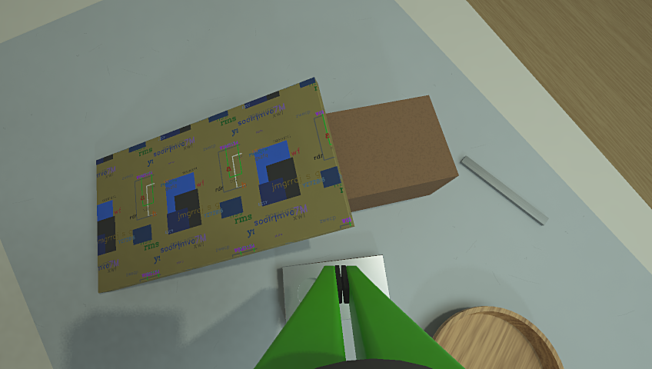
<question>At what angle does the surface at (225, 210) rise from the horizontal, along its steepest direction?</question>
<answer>19°</answer>
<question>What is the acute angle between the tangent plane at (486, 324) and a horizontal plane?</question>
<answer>0°</answer>
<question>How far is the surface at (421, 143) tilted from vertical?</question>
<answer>90°</answer>
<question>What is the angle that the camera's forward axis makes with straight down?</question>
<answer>17°</answer>
